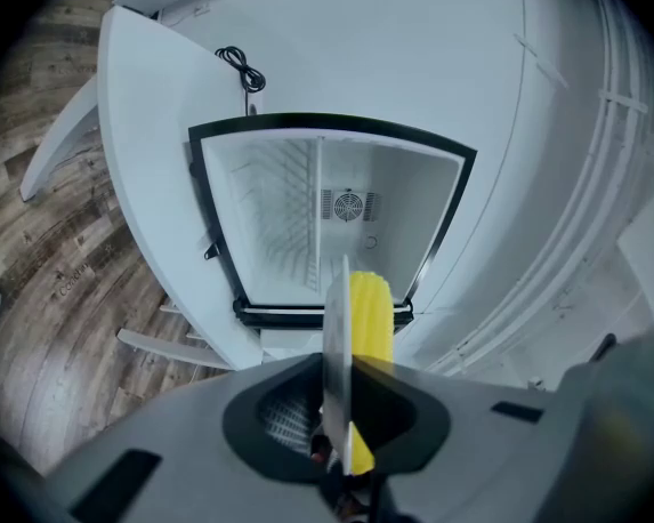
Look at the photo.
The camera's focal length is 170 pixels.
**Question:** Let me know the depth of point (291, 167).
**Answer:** It's roughly 16.5 inches from the lens.

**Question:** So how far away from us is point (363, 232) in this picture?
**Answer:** It's roughly 21.6 inches from the lens.

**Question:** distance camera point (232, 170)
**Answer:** I'd say 11.3 inches.

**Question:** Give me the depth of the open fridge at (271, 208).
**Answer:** It's roughly 19.2 inches from the lens.

